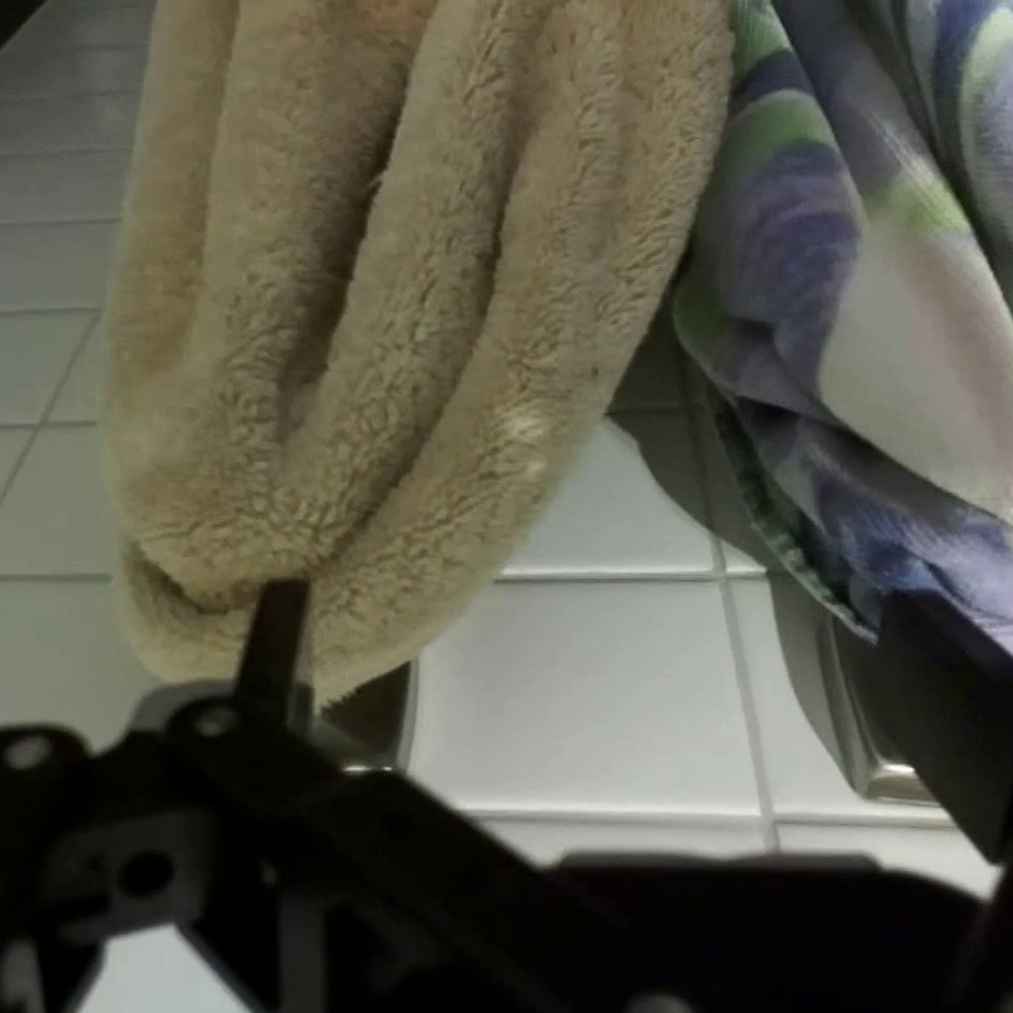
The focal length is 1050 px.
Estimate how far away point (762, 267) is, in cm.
25.0
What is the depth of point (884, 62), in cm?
27.7
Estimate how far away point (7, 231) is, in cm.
47.5
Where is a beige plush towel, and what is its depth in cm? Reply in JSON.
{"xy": [420, 166], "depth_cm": 23.0}
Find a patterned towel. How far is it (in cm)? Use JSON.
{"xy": [916, 317], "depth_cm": 21.9}
